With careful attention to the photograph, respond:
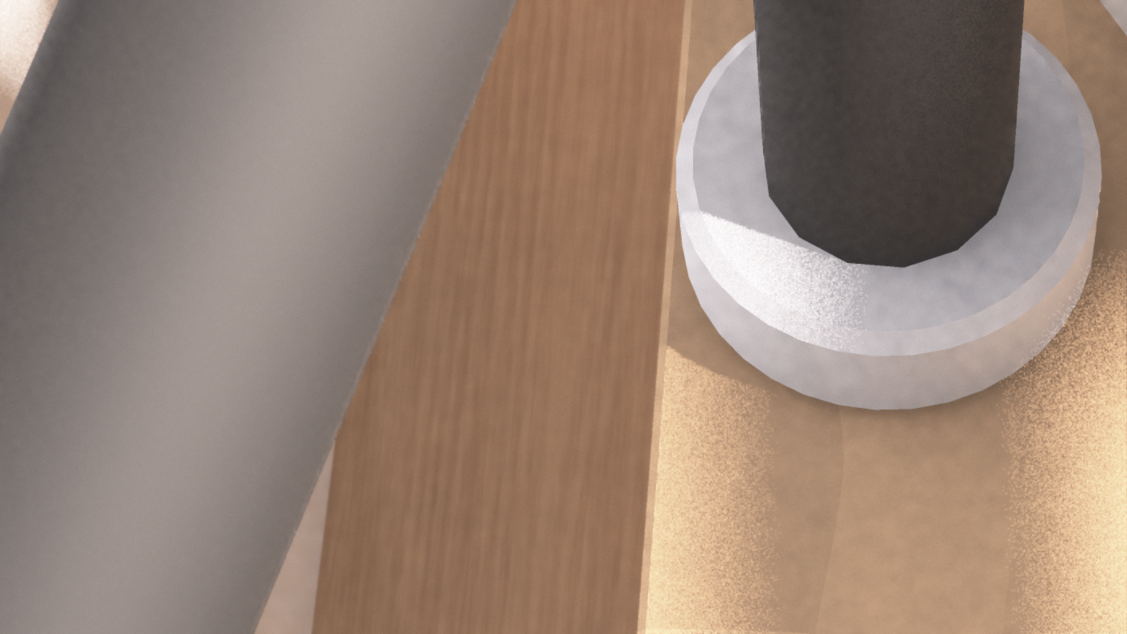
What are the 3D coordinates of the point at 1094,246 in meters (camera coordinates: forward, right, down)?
(0.796, 0.123, -0.016)

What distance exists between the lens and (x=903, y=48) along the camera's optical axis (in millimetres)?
677

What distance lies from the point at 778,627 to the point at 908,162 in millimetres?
112

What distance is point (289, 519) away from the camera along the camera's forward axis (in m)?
0.444

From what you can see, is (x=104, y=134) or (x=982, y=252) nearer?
(x=104, y=134)

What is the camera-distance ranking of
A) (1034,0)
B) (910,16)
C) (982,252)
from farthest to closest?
(1034,0) > (982,252) > (910,16)

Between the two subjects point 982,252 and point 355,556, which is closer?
point 982,252

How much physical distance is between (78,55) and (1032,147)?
0.371 m

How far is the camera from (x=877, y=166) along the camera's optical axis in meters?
0.720

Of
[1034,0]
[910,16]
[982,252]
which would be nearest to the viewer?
[910,16]

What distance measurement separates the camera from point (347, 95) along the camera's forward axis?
0.433 m

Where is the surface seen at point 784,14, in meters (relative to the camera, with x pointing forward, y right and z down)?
(0.685, 0.044, -0.060)

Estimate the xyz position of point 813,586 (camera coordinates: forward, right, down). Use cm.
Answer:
(76.3, 5.5, 6.0)

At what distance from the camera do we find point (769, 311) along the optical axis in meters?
0.758

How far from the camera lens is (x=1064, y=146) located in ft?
2.522

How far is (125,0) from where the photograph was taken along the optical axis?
1.430 ft

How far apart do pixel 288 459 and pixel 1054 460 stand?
0.364 m

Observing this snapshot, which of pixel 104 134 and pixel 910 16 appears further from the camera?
pixel 910 16

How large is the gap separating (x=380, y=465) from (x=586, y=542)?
0.119 meters

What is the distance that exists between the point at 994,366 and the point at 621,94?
3.738 ft

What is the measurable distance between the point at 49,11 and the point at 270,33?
31.58 inches

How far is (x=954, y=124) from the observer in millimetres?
710

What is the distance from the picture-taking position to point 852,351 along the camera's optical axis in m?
0.754
